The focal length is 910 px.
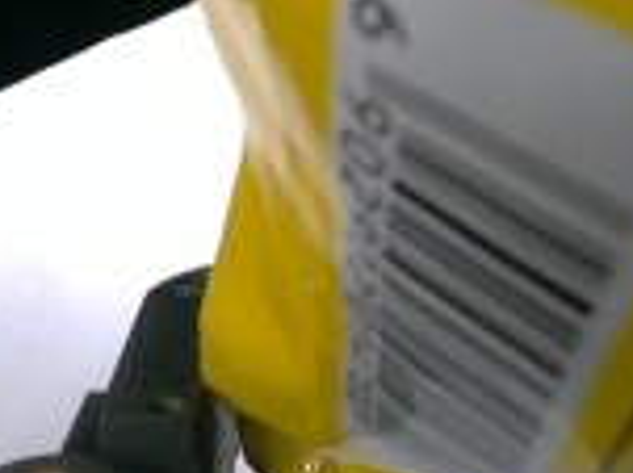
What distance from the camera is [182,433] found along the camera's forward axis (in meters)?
0.079

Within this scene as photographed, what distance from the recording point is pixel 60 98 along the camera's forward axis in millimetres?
389

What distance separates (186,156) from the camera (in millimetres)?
341

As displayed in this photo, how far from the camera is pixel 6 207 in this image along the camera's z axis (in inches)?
13.38

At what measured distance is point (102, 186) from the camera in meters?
0.338

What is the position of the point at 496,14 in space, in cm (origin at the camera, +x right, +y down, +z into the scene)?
(0.9, -1.1, 4.6)

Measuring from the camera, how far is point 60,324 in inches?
11.41

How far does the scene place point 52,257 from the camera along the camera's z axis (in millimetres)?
315

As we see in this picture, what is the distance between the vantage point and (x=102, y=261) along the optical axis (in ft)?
1.007

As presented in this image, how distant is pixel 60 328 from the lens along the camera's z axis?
288 mm

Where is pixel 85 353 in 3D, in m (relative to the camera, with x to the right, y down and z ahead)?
(-0.071, 0.036, 0.277)

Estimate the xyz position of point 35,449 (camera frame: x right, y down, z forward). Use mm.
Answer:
(-80, 61, 254)
